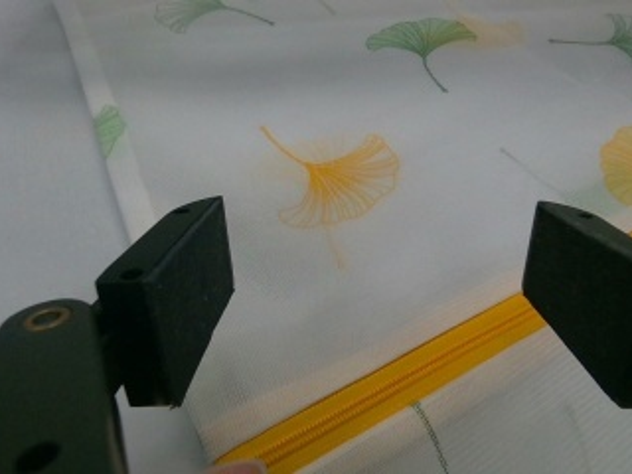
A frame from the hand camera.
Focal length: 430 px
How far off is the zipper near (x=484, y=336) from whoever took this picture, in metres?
0.13 m
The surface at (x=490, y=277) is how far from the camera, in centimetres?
14 cm
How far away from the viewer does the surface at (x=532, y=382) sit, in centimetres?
12 cm
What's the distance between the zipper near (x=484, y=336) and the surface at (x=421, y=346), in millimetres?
20 mm
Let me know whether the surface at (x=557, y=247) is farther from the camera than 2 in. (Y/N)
Y
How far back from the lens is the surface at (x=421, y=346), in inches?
5 in
